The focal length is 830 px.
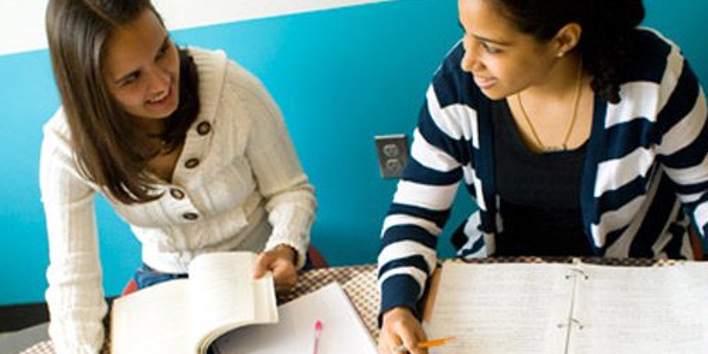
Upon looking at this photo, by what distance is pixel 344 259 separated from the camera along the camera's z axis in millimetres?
2109

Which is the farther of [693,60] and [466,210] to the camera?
[466,210]

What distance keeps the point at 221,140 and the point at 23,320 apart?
1.30 metres

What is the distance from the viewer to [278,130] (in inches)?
58.3

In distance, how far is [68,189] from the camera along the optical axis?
4.44ft

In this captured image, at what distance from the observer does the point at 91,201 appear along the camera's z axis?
1391mm

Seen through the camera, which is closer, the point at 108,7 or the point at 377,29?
the point at 108,7

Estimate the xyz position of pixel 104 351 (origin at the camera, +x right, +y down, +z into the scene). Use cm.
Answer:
(-36, 25, 120)

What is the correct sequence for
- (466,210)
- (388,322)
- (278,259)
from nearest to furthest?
(388,322) < (278,259) < (466,210)

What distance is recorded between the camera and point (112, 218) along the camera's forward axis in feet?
6.75

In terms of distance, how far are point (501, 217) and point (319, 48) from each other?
58 centimetres

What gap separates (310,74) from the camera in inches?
69.1

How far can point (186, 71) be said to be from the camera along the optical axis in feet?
4.53

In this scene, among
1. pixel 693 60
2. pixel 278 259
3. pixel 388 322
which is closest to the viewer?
pixel 388 322

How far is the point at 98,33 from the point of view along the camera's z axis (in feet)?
3.83

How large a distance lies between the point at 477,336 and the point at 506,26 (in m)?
0.39

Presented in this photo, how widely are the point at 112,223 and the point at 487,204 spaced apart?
3.67 ft

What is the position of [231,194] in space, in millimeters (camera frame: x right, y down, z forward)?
(-216, 31, 1459)

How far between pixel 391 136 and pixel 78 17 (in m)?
0.82

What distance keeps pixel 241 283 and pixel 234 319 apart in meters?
0.09

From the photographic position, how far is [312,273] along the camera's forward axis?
126 centimetres

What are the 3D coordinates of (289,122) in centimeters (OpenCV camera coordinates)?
(-14, -12, 183)
